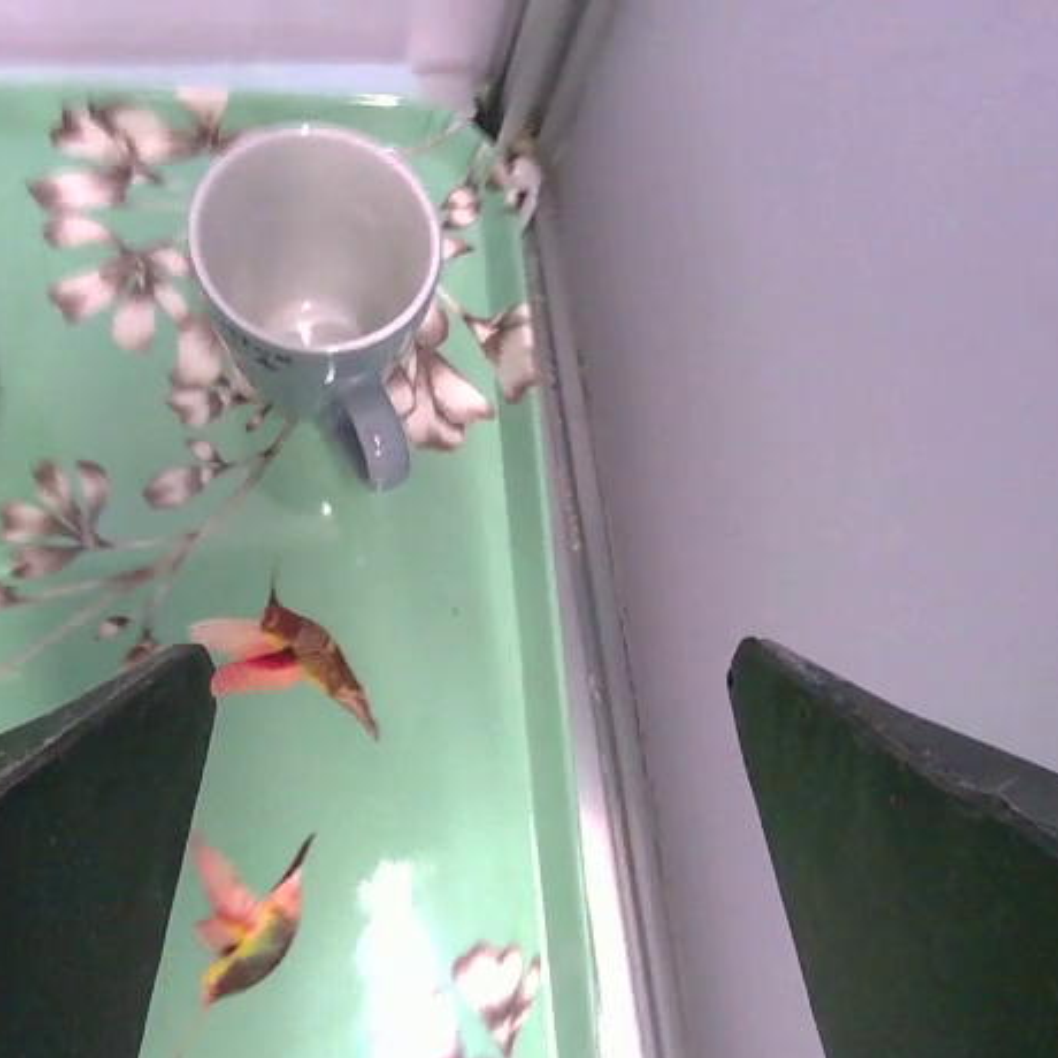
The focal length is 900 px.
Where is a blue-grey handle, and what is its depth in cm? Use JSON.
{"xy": [366, 424], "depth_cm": 25.6}
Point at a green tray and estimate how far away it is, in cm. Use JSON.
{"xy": [162, 493], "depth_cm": 31.0}
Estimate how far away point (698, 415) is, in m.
0.290
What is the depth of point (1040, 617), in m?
0.164
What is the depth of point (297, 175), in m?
0.259
